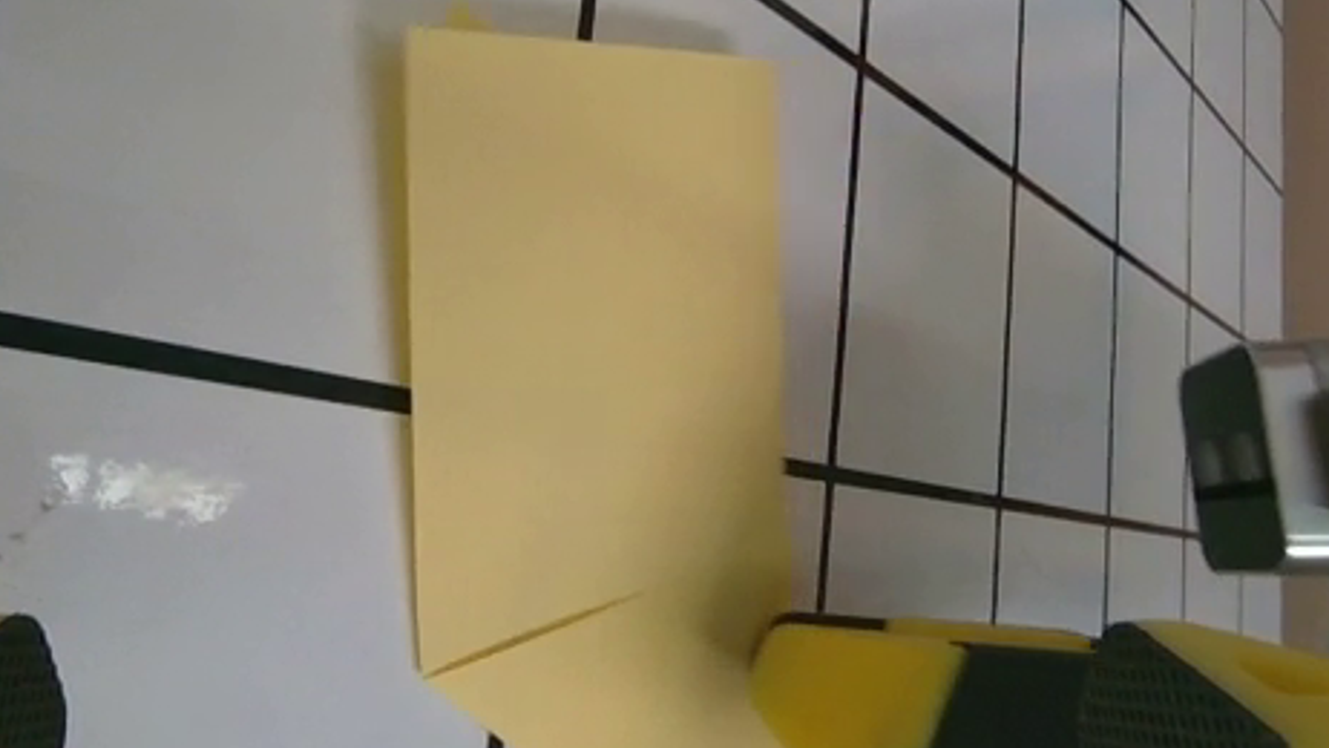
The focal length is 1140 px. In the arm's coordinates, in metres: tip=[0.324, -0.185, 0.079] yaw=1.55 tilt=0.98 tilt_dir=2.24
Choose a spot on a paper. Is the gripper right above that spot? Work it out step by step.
Paper: pixel (602, 545)
Where the gripper would land: (142, 570)
Gap right in the image: about 0.084 m
Gap up in the image: about -0.005 m (as if seen from straight overhead; perspective puts the point's pixel above the landing spot)
Image right, in the arm's axes = (cos(yaw), sin(yaw)) = (cos(1.55), sin(1.55)) = (0.021, 1.000)
Image up, in the arm's axes = (-sin(yaw), cos(yaw)) = (-1.000, 0.021)
Move = gap right * image right + gap up * image up = 0.084 * (0.021, 1.000) + (-0.005) * (-1.000, 0.021) = (0.007, 0.084) m
Goal = tip + move = (0.324, -0.185) + (0.007, 0.084) = (0.331, -0.101) m
Length of the move = sqrt(0.007^2 + 0.084^2) = 0.084 m
Lined up (within 0.02 m)? 0.084 >= 0.02, so no
